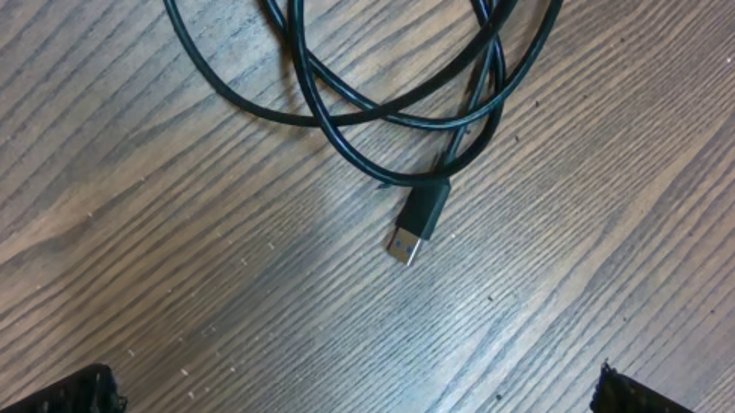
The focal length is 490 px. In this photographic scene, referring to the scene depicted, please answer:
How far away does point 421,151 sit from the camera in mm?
212

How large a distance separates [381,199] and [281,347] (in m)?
0.077

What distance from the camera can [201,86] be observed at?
19.0 cm

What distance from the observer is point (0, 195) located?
0.591ft

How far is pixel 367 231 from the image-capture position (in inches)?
8.33

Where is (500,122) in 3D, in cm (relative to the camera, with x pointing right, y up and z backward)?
(5.8, 3.7, -21.7)

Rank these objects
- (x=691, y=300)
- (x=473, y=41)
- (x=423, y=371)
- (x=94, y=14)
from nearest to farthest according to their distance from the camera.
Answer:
1. (x=94, y=14)
2. (x=473, y=41)
3. (x=423, y=371)
4. (x=691, y=300)

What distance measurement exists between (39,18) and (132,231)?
3.27 inches

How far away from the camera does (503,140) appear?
0.219 m

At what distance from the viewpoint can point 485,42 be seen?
0.202 m

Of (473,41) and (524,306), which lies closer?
(473,41)

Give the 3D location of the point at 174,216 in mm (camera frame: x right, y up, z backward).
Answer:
(-77, -4, -194)

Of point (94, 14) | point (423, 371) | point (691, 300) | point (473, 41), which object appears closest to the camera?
point (94, 14)

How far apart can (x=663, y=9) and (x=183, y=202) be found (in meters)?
0.228

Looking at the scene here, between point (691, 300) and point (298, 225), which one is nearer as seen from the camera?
point (298, 225)

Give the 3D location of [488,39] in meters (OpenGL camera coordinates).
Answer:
(0.049, 0.068, -0.201)

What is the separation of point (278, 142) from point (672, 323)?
0.219 meters

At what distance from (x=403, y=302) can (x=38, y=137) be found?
0.524 ft

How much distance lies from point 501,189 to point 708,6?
0.130 m

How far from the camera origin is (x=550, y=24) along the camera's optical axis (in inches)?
8.32

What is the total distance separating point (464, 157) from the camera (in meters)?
0.211

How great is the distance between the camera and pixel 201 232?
0.197 m
